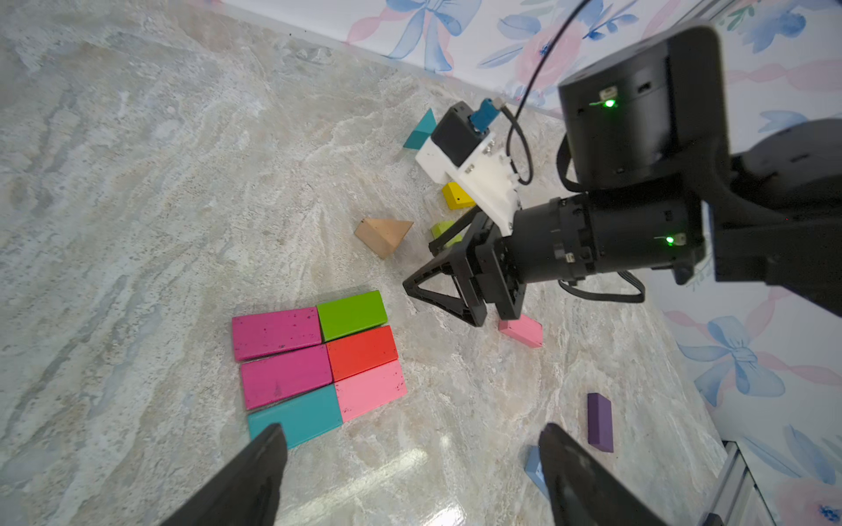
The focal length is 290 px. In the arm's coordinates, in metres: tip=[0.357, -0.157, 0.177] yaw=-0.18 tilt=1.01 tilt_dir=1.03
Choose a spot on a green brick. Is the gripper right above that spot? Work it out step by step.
Green brick: pixel (352, 314)
Going straight down, the gripper lands at: (314, 425)
Offset right in the picture ≈ 0.021 m
Offset up in the picture ≈ 0.080 m
Picture right, in the arm's axes = (cos(yaw), sin(yaw)) = (cos(-0.18), sin(-0.18)) = (0.984, -0.179)
Picture up, in the arm's axes = (-sin(yaw), cos(yaw)) = (0.179, 0.984)
Move = offset right · picture right + offset up · picture up = 0.021 · (0.984, -0.179) + 0.080 · (0.179, 0.984) = (0.035, 0.075) m
Target = tip + move = (0.357, -0.157) + (0.035, 0.075) = (0.392, -0.082) m
Distance to move = √(0.035² + 0.075²) = 0.083 m
Lined up (within 0.02 m)? 0.083 ≥ 0.02, so no
